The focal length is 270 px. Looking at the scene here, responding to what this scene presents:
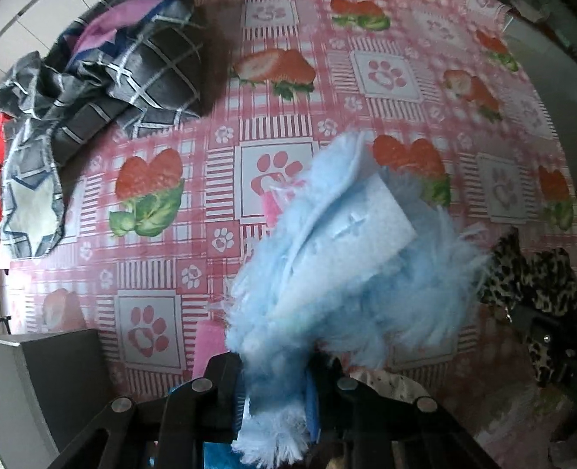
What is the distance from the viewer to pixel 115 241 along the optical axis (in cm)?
21.5

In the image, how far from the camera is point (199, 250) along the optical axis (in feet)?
0.695

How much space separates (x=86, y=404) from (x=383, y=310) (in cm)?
24.8

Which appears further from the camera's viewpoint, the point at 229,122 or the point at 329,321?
the point at 229,122

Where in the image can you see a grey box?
(28,388)

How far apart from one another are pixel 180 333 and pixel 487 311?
28.6 centimetres

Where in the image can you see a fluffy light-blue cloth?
(340,265)

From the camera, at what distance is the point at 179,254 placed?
0.694 feet

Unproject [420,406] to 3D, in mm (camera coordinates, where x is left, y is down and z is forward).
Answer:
(-41, 49, 60)

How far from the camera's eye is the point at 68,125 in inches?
7.54

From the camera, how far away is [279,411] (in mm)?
90

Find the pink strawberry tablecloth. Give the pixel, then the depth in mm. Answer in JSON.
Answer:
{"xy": [201, 248], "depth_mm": 212}

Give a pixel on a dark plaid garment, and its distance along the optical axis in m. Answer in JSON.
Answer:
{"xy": [106, 84], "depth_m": 0.199}

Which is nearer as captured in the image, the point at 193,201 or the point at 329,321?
the point at 329,321

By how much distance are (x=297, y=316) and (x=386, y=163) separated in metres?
0.186

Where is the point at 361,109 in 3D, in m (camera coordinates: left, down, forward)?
(-0.071, -0.123, 0.232)

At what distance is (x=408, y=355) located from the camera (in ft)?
0.636

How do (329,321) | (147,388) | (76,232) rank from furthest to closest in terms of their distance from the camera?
1. (76,232)
2. (147,388)
3. (329,321)

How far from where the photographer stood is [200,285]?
0.207 meters

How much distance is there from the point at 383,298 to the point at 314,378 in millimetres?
35

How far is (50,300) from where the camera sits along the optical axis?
207 millimetres
